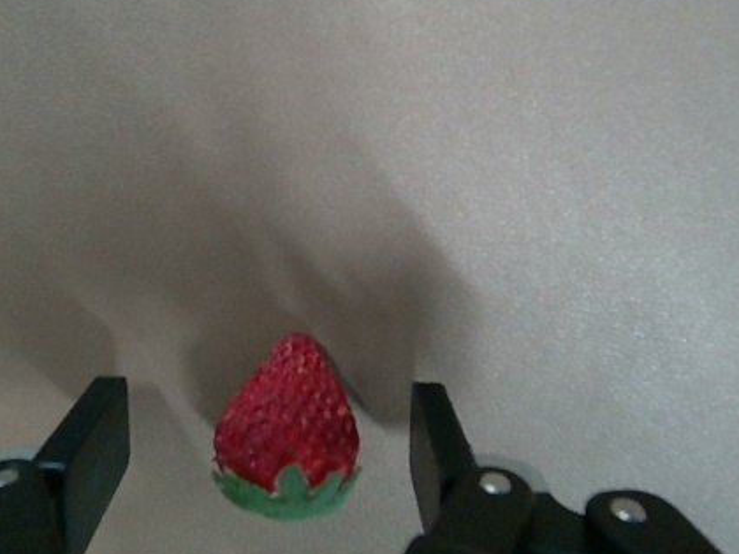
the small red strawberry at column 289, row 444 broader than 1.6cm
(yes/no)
yes
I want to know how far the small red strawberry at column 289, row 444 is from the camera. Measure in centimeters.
13.2cm
